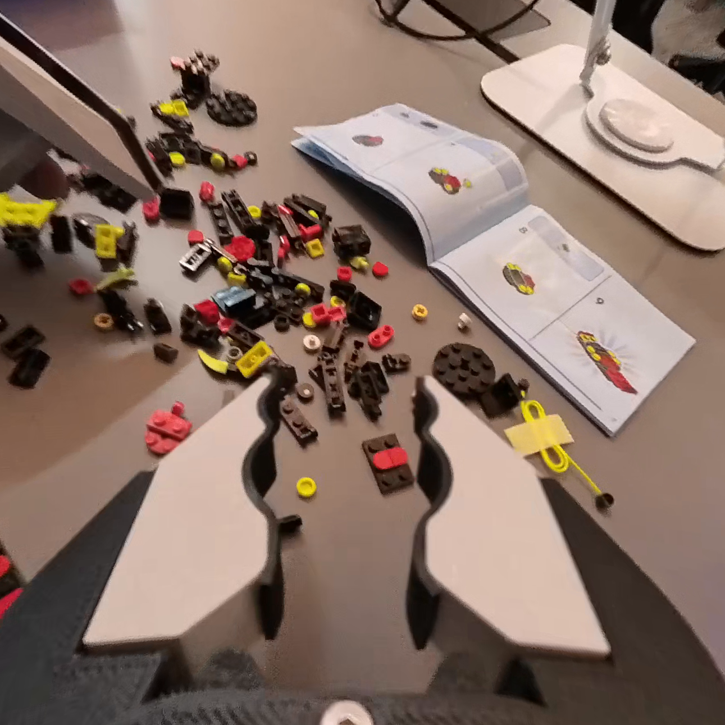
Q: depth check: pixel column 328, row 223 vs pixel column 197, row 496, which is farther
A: pixel column 328, row 223
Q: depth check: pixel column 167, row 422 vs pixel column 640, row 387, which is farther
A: pixel column 640, row 387
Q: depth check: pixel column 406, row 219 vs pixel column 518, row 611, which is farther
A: pixel column 406, row 219
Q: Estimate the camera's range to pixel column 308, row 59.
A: 0.37 m
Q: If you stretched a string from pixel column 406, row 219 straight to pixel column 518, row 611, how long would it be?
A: 0.26 m
